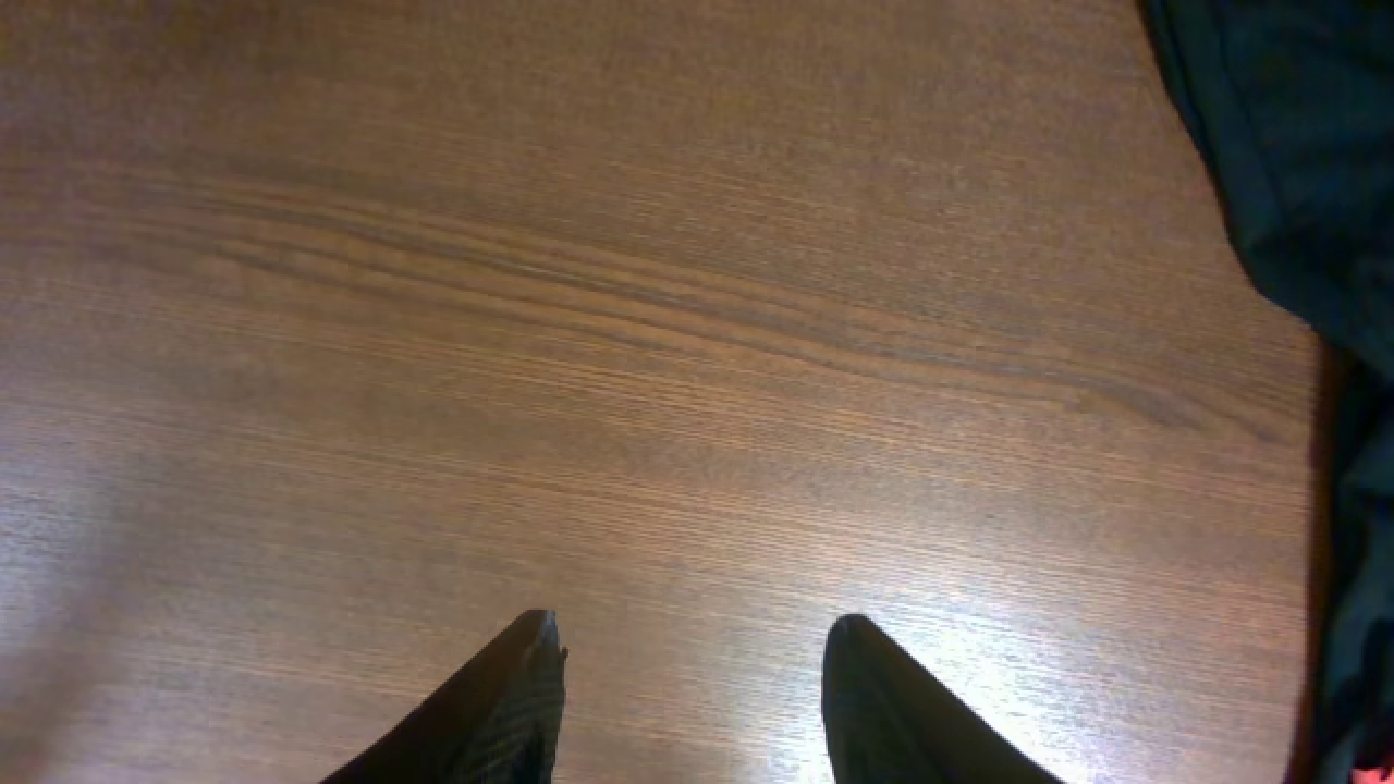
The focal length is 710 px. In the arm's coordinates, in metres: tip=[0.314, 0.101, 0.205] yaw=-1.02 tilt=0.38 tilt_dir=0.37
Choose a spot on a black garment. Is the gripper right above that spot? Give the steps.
Black garment: pixel (1275, 64)
Spot straight below the gripper: (658, 442)
Offset right in the image ≈ 0.265 m
Offset up in the image ≈ 0.164 m
Image right, in the arm's axes = (cos(yaw), sin(yaw)) = (cos(-1.02), sin(-1.02)) = (0.523, -0.852)
Image up, in the arm's axes = (-sin(yaw), cos(yaw)) = (0.852, 0.523)
Move = offset right * image right + offset up * image up = 0.265 * (0.523, -0.852) + 0.164 * (0.852, 0.523) = (0.278, -0.140) m
New position = tip + move = (0.314, 0.101) + (0.278, -0.140) = (0.592, -0.039) m
Distance to move = sqrt(0.278^2 + (-0.140)^2) = 0.311 m
Lined up (within 0.02 m)? 0.311 >= 0.02, so no
